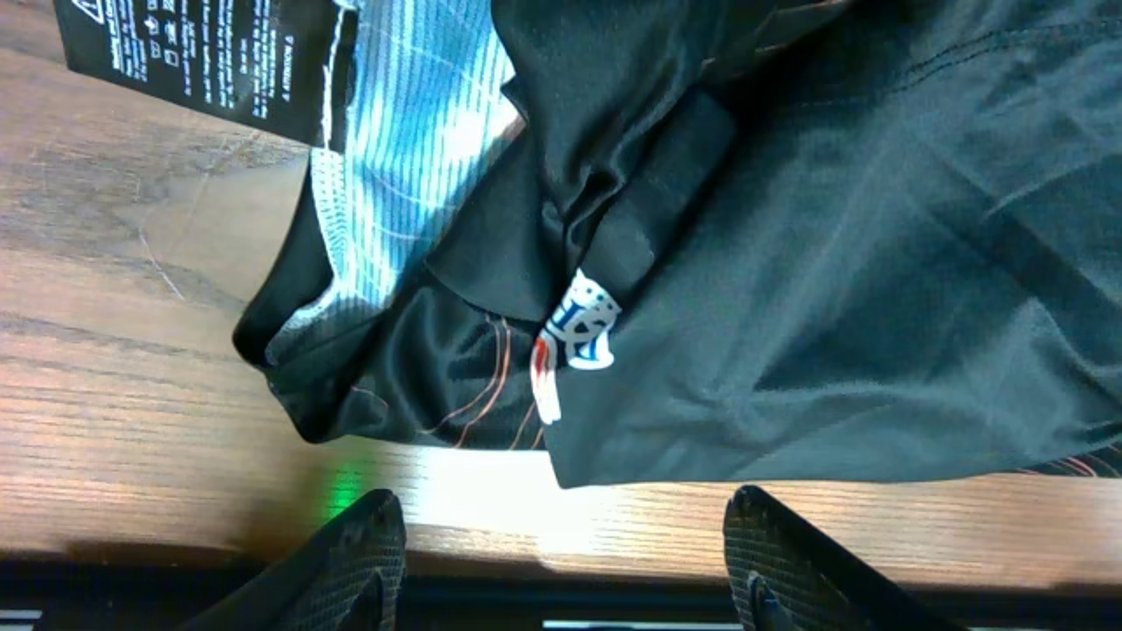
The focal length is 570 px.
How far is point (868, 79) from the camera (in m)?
0.130
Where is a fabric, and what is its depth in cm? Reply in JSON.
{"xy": [812, 177], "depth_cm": 13.9}
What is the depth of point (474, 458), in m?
0.213
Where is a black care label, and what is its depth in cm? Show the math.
Position in the image: (232, 58)
Edges: (64, 46), (348, 77)
Apparent size = sqrt((348 - 64)^2 + (77 - 46)^2) = 286 px
Real size: about 5.7 cm
Depth = focal length * real size / apparent size = 570 * 5.7 / 286 = 11.4 cm
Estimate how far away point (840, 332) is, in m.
0.170
